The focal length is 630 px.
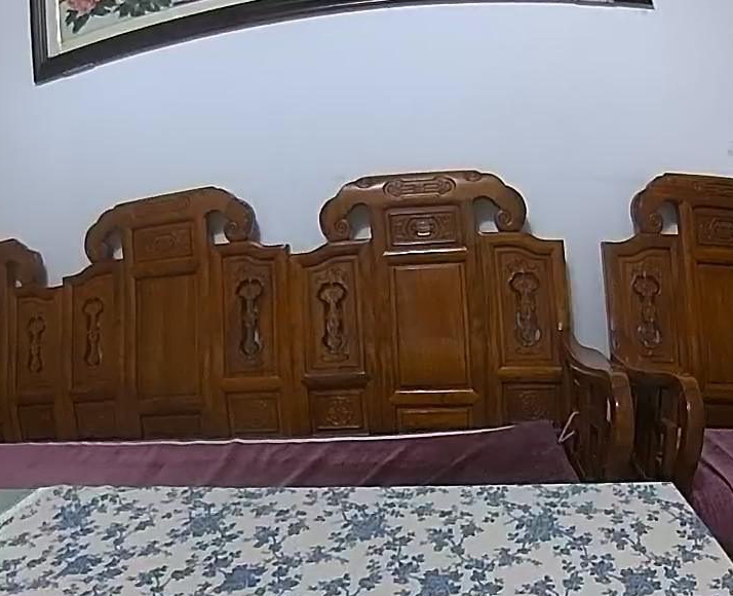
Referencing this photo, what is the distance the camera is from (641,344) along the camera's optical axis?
4.959 ft

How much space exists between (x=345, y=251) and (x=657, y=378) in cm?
86.8

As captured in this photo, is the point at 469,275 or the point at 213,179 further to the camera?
the point at 213,179

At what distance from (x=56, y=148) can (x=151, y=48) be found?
428mm

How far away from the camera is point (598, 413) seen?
112.4 centimetres

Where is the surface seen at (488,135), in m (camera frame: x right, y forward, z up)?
(0.320, 1.617, 0.438)

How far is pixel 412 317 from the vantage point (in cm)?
160.1

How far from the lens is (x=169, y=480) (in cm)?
127.8

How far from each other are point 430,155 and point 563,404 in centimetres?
71.4

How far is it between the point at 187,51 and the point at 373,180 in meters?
0.672

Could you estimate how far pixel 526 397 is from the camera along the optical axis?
1.519 meters

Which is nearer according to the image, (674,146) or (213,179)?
(674,146)

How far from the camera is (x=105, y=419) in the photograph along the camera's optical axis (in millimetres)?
1684

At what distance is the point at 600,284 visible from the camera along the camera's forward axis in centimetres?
159.1

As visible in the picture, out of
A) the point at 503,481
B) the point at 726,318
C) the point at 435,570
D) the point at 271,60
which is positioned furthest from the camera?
the point at 271,60

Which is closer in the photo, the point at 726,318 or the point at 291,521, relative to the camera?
the point at 291,521

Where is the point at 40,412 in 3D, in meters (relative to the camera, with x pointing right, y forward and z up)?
(-0.990, 1.724, -0.311)

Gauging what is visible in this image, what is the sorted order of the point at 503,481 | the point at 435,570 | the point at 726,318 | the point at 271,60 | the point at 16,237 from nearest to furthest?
the point at 435,570
the point at 503,481
the point at 726,318
the point at 271,60
the point at 16,237

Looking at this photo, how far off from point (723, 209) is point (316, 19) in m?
1.185

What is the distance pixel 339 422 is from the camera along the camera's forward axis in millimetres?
1577

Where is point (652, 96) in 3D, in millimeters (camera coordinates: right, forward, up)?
(767, 1541, 586)

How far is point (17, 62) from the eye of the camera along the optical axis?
178.7 cm

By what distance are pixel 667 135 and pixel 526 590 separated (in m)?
1.362
